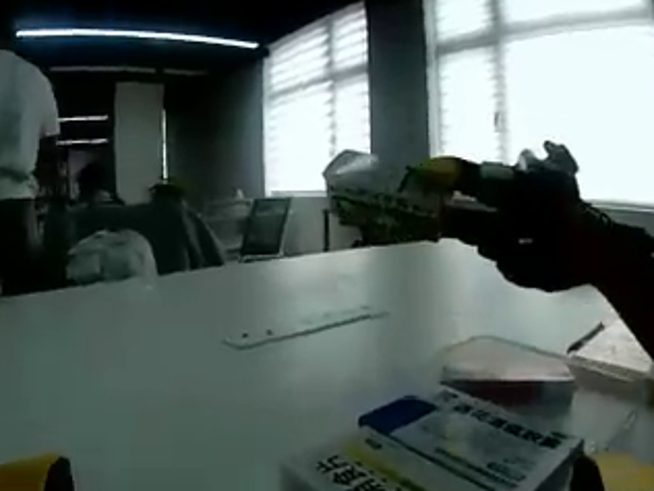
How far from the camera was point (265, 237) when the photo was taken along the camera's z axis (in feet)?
10.428

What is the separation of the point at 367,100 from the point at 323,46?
3.090ft

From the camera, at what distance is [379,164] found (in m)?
0.429

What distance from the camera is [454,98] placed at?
122.68 inches

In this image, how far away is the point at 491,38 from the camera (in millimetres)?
2748

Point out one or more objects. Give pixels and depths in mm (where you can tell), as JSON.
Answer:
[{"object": "blue-and-white box", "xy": [483, 436], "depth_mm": 231}, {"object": "yellow-and-white box", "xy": [398, 485], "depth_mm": 192}, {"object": "bench", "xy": [172, 419], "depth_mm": 373}, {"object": "pale strip", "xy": [303, 328], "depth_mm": 648}, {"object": "small clear lid", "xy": [506, 365]}]

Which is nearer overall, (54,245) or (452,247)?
(54,245)

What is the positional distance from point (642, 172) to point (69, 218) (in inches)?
109.81

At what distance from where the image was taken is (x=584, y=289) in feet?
2.721

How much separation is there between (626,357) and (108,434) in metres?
0.564

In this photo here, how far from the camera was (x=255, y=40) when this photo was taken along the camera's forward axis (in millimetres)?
4985

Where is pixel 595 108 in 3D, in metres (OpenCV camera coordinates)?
(1.621, -0.846, 2.213)

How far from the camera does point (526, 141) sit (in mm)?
2660

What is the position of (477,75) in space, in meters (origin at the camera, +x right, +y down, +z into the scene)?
(1.092, -1.248, 2.910)

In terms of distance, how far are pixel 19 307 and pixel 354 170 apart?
2.537 feet

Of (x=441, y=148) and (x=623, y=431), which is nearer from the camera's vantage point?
(x=623, y=431)

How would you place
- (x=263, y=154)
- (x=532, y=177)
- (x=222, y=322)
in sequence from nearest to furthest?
(x=532, y=177) → (x=222, y=322) → (x=263, y=154)

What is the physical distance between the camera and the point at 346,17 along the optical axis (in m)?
3.962
